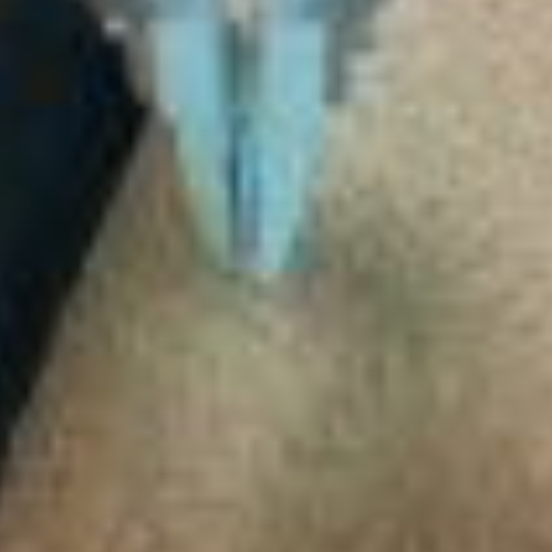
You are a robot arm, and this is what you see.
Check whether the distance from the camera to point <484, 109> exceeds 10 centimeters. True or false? True.
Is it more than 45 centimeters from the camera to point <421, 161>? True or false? False.
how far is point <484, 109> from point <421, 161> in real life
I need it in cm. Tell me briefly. distance from point <421, 161> to point <484, 109> is roughly 2.9 centimeters
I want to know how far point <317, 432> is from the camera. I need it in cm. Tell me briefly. The depth at point <317, 432> is 28.8 centimeters.
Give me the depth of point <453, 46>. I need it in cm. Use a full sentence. From the look of it, point <453, 46> is 36.1 centimeters from the camera.
